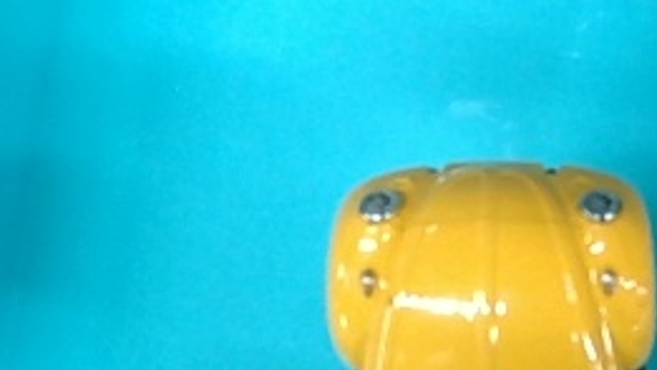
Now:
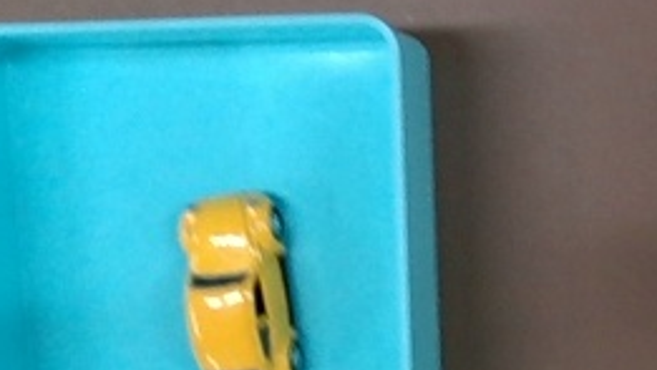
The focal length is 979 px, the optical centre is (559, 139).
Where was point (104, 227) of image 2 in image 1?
[205, 236]
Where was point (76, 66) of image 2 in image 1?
out of view
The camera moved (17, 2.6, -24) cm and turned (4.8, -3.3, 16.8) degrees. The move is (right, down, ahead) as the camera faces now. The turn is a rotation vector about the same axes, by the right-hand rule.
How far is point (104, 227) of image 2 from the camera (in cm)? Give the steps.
In image 1: (205, 236)
Lens distortion: small
Corrected for the turn = (205, 236) rotated by (-4.8, 3.3, -16.8) degrees = (316, 406)
Disparity in x = 316 - 104 = 212 px
Pixels from centre = 316 - 559 = -243 px
Depth = (focal length * move right - pixels from centre * move ahead) / disparity = (979 * 17 - (-243) * (-24)) / 212 = (16643 - 5832) / 212 = 10811 / 212 = 51.0 cm
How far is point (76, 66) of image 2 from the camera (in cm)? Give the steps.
In image 1: out of view, so can't triangulate
Depth ~ 49.1 cm
